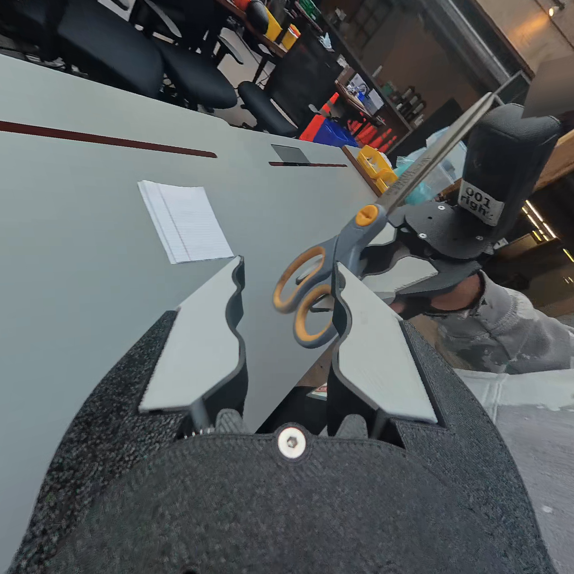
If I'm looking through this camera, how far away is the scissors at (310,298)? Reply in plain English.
Its depth is about 7.4 inches.
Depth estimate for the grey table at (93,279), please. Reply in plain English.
It's 13.2 inches away.
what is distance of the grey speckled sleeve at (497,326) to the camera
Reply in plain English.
The grey speckled sleeve at (497,326) sits about 9.8 inches away.
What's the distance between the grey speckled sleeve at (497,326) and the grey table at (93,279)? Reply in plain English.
Just about 19.6 inches.
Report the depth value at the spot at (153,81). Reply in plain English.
Its depth is about 43.8 inches.
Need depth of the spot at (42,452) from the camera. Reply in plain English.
Roughly 9.3 inches from the viewpoint.
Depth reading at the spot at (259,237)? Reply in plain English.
Estimated at 24.1 inches.
